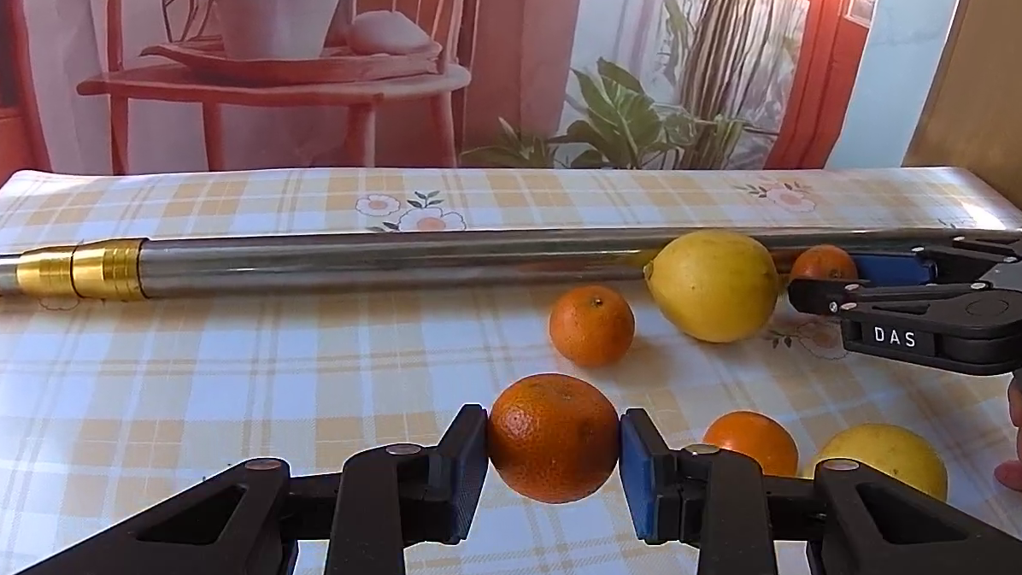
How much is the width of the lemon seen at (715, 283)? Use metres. 0.059 m
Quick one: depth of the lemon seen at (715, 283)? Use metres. 0.285 m
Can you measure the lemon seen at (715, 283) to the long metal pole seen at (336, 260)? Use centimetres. 17.7 cm
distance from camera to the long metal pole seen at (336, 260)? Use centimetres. 29.3 cm
